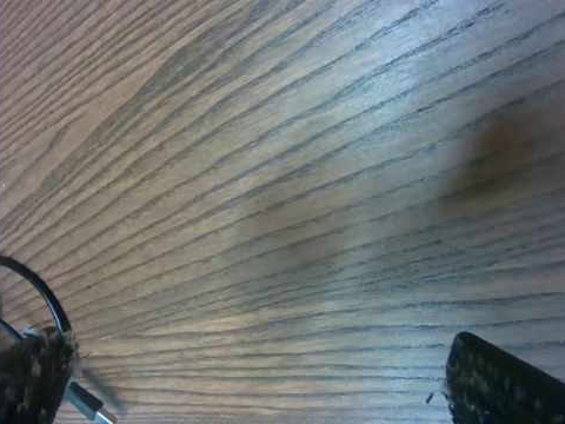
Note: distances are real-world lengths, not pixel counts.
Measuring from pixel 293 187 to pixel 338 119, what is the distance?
32mm

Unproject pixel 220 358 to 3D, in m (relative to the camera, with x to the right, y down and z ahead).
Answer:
(-0.032, 0.075, 0.194)

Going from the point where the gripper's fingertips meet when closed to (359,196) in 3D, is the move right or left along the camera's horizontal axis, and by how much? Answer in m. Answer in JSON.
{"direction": "right", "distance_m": 0.034}

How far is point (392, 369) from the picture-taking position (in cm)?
15.9

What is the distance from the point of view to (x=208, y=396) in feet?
0.672

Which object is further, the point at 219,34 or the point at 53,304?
the point at 53,304

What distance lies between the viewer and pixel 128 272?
20.3 cm

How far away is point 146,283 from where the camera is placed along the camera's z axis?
20.0cm

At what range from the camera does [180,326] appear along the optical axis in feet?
0.654

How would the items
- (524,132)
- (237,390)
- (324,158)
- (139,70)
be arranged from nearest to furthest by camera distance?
(524,132) → (324,158) → (139,70) → (237,390)

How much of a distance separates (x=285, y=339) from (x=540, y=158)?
122mm

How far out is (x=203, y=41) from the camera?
15.3cm

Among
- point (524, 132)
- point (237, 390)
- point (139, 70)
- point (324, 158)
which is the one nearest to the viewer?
point (524, 132)

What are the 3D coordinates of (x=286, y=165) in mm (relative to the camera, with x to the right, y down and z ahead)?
(2, -19, 154)

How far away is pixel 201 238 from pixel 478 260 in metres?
0.115

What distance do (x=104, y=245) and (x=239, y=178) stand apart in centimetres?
9.6

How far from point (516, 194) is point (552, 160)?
14 mm

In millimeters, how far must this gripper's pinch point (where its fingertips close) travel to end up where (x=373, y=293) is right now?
72

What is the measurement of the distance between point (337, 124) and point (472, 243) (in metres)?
0.063

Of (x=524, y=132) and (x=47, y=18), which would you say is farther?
(x=47, y=18)

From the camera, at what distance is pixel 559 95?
0.116 meters

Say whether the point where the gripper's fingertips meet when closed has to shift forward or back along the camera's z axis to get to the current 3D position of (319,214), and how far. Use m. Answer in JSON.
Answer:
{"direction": "forward", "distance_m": 0.059}

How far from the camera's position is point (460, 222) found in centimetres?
13.5

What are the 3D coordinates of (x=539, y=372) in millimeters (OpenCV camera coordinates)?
(48, 30, 74)

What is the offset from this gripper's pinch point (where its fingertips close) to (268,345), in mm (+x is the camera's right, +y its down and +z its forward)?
(-2, 29, 86)

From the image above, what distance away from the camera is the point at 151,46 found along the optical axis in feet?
0.533
